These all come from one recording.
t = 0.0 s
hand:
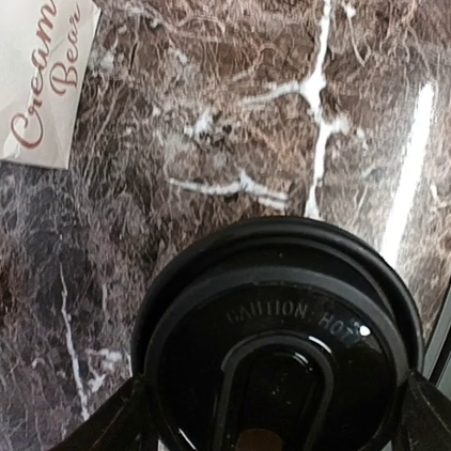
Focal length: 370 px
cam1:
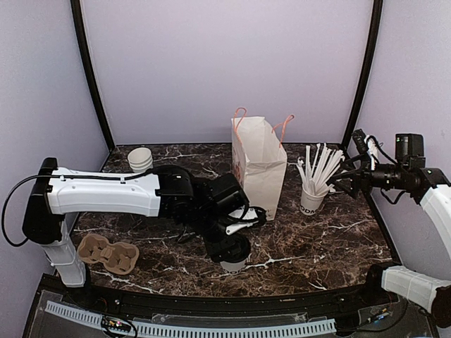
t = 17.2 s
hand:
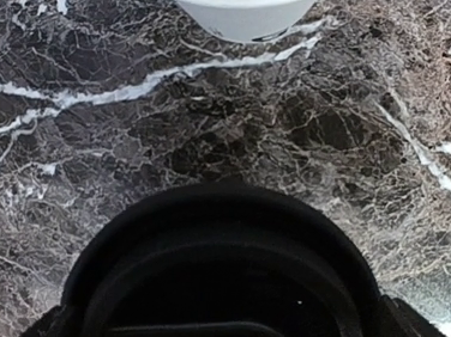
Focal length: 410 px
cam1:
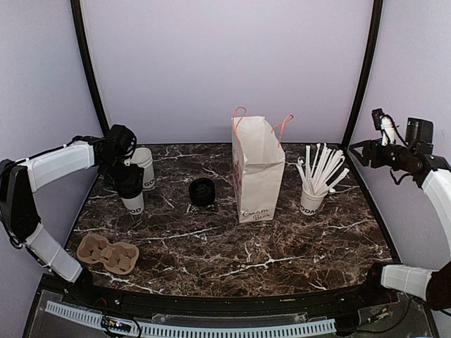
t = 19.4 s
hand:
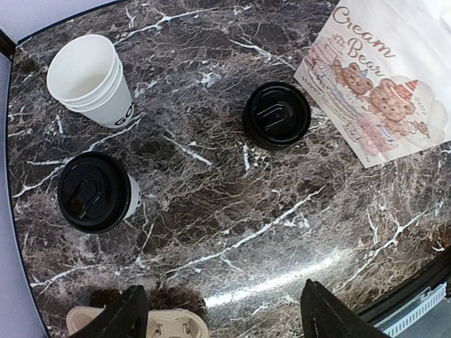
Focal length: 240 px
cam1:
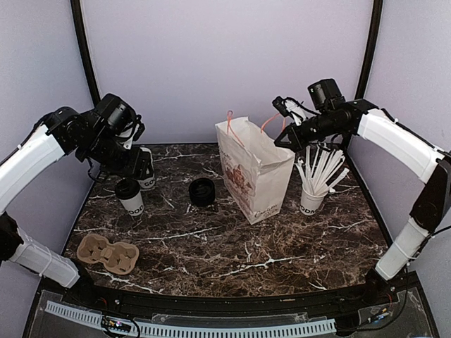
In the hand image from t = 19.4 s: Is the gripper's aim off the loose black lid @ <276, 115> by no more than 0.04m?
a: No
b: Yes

a

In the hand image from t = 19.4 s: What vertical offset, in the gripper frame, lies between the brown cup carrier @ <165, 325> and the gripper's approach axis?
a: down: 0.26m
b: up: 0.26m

a

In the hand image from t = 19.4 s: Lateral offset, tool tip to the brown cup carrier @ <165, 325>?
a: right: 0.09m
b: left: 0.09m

b

